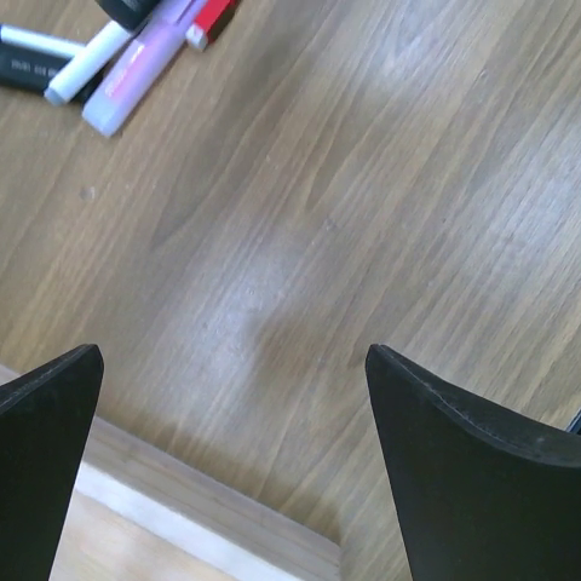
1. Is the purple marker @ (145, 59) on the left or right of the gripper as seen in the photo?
left
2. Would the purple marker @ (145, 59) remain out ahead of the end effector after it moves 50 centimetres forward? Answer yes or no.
no
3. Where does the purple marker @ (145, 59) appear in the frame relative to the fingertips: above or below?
above
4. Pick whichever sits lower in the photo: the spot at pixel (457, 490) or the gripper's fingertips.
the spot at pixel (457, 490)
